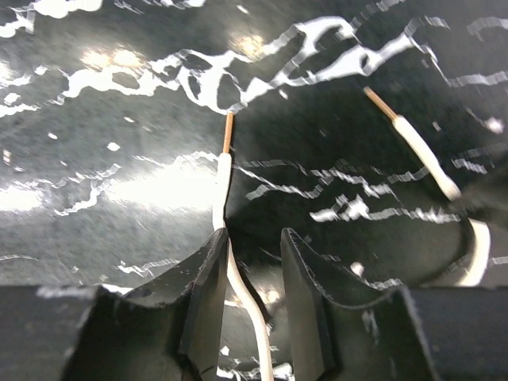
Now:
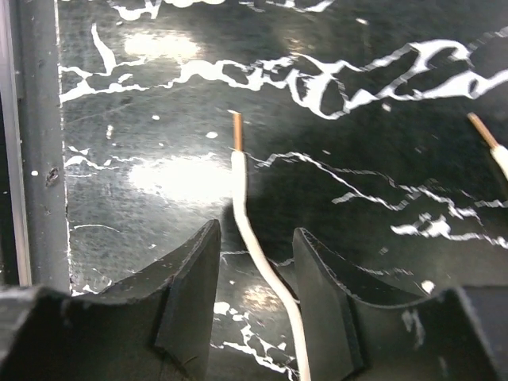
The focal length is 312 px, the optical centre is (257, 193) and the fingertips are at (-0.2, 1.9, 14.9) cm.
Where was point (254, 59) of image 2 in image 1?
[142, 62]
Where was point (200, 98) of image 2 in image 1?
[95, 110]
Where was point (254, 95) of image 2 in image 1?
[149, 100]
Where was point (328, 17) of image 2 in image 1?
[209, 11]
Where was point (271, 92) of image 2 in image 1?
[166, 95]
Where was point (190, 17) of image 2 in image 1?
[69, 27]
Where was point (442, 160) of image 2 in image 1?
[348, 140]
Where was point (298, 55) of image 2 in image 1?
[185, 53]
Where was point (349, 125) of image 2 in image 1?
[250, 118]
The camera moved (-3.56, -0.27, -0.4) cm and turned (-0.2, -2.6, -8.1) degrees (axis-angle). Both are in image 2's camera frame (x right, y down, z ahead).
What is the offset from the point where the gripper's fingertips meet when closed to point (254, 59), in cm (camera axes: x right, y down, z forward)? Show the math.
Same point in image 1: (142, 62)
Lens distortion: small
With the camera's turn undone = (142, 62) rotated by (0.2, 2.6, 8.1) degrees = (177, 49)
Disparity in x = 177 − 254 = -77 px
Pixels from centre = 177 − 257 = -80 px
Depth = (focal length × move right − pixels from centre × move ahead) / disparity = (312 × (-3.56) − (-80) × (-0.4)) / (-77) = (-1110.72 − 32) / (-77) = -1142.72 / (-77) = 14.8 cm
Right of the camera = (x − centre x) × depth / focal length = (254 − 257) × 14.8 / 312 = -0.1 cm
Down from the camera = (y − centre y) × depth / focal length = (59 − 193) × 14.8 / 312 = -6.4 cm
From the fingertips = (right, down, depth) − fingertips = (-0.1, -6.4, 14.8) − (-0.2, 1.9, 14.9) = (0.1, -8.3, -0.1) cm
Between the fingers? no
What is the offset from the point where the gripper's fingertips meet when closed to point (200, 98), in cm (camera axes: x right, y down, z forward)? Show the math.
Same point in image 1: (95, 110)
Lens distortion: small
With the camera's turn undone = (95, 110) rotated by (0.2, 2.6, 8.1) degrees = (125, 90)
Disparity in x = 125 − 200 = -75 px
Pixels from centre = 125 − 257 = -132 px
Depth = (focal length × move right − pixels from centre × move ahead) / disparity = (312 × (-3.56) − (-132) × (-0.4)) / (-75) = (-1110.72 − 52.8) / (-75) = -1163.52 / (-75) = 15.5 cm
Right of the camera = (x − centre x) × depth / focal length = (200 − 257) × 15.5 / 312 = -2.8 cm
Down from the camera = (y − centre y) × depth / focal length = (98 − 193) × 15.5 / 312 = -4.7 cm
From the fingertips = (right, down, depth) − fingertips = (-2.8, -4.7, 15.5) − (-0.2, 1.9, 14.9) = (-2.6, -6.6, 0.6) cm
Between the fingers? no
